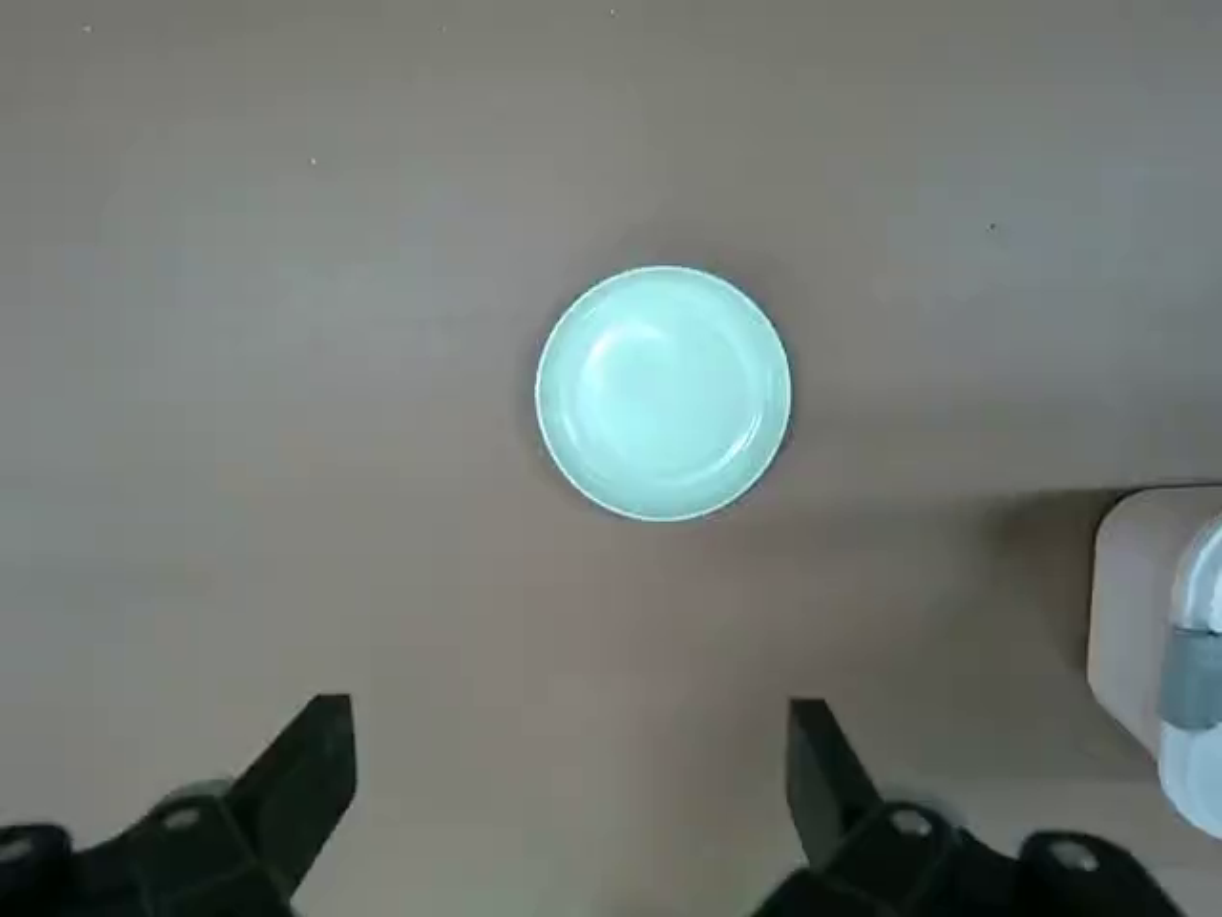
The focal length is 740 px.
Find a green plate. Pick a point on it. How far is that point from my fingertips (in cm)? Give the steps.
Where the fingertips would meet: at (575, 709), depth ≈ 15.6 cm
Green plate: at (663, 367), depth ≈ 59.4 cm
Forward = object depth − fingertip depth = 59.4 − 15.6 = 43.8 cm
Right of the fingertips ≈ 4.8 cm
Down from the fingertips ≈ -13.2 cm
Straight-line distance = √(forward² + right² + down²) = √(43.8² + 4.8² + (-13.2)²) = 46.0 cm
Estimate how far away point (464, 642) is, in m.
0.65
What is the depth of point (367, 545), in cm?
63.7
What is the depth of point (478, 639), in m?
0.65
